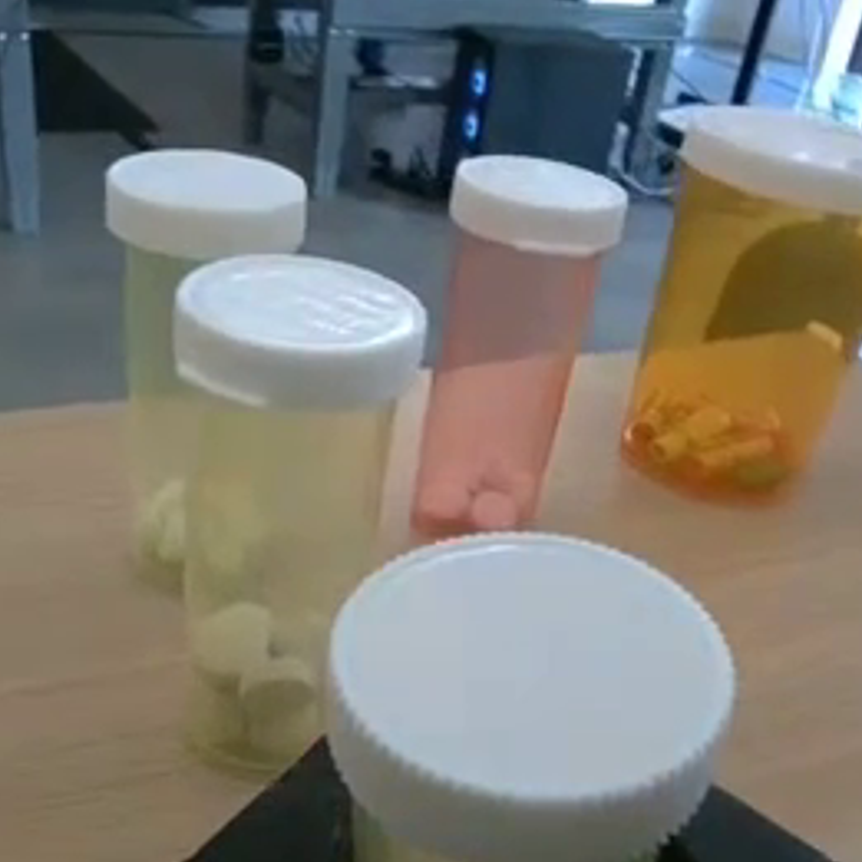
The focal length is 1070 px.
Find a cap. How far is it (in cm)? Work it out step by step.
Pixel: (530, 662)
Edge pixels: (332, 671), (720, 735)
Apparent size = √((720 - 332)² + (735 - 671)²) = 393 px
Real size ≈ 2.4 cm
Depth = focal length × real size / apparent size = 1070 × 2.4 / 393 = 6.5 cm
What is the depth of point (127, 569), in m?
0.176
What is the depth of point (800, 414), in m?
0.209
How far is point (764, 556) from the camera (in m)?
0.202
